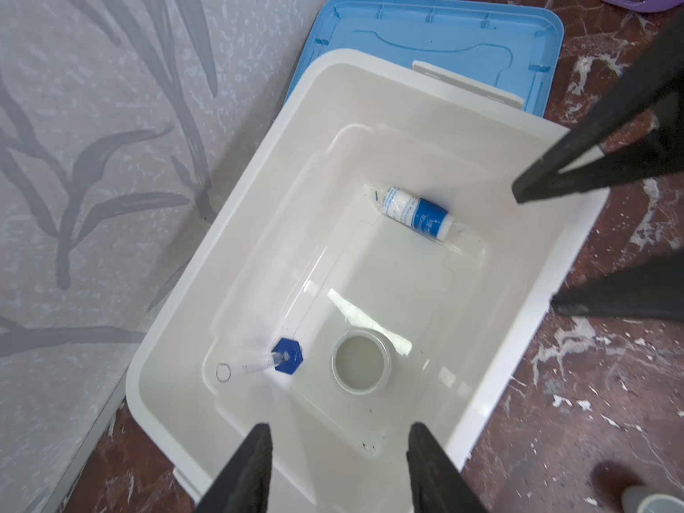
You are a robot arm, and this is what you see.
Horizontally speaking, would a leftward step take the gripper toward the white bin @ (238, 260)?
Yes.
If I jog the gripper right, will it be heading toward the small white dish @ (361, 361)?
Yes.
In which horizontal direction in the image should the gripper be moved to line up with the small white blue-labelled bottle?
Right.
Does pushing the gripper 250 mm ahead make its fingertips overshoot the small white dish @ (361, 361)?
Yes.
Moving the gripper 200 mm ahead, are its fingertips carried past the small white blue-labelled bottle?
No.
